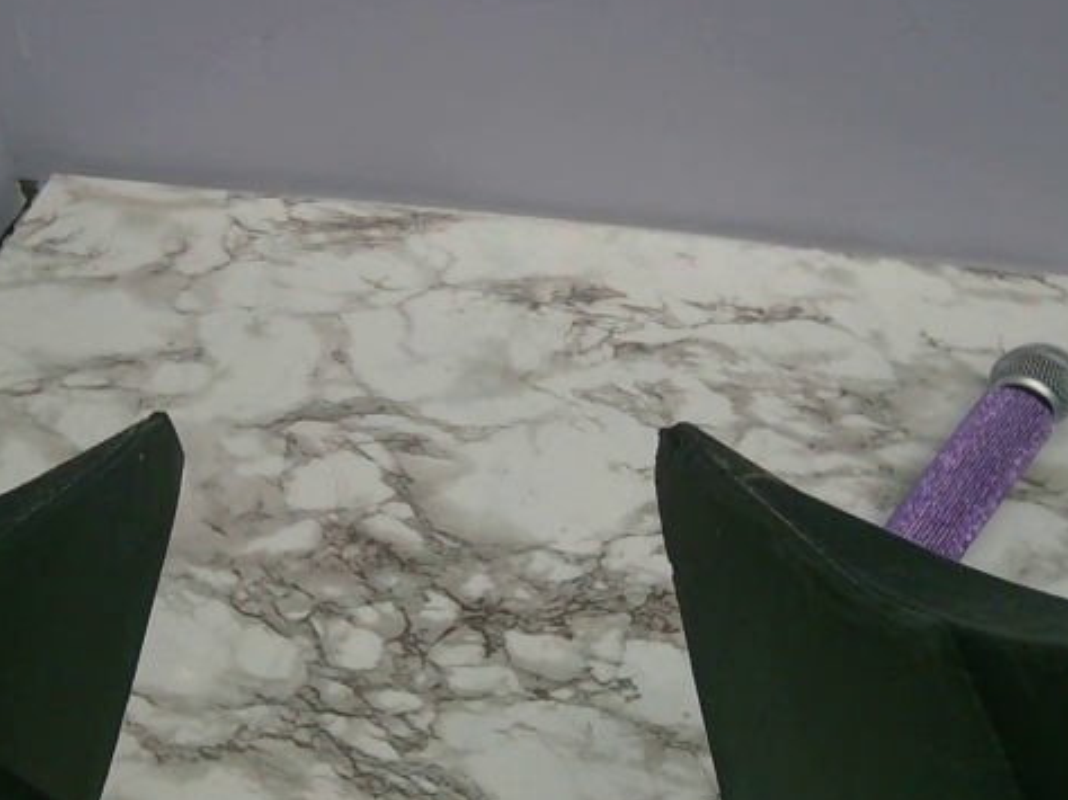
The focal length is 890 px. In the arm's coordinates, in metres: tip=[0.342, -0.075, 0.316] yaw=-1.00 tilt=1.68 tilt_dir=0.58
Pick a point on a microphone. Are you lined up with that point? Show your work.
Microphone: pixel (979, 467)
Spot straight below the gripper: below the picture
Offset right in the picture ≈ 0.315 m
Offset up in the picture ≈ 0.202 m
Picture right, in the arm's axes = (cos(yaw), sin(yaw)) = (cos(-1.00), sin(-1.00)) = (0.540, -0.841)
Picture up, in the arm's axes = (-sin(yaw), cos(yaw)) = (0.841, 0.540)
Move = offset right · picture right + offset up · picture up = 0.315 · (0.540, -0.841) + 0.202 · (0.841, 0.540) = (0.340, -0.156) m
Target = tip + move = (0.342, -0.075) + (0.340, -0.156) = (0.682, -0.231) m
Distance to move = √(0.340² + (-0.156)²) = 0.374 m
Lined up (within 0.02 m)? 0.374 ≥ 0.02, so no
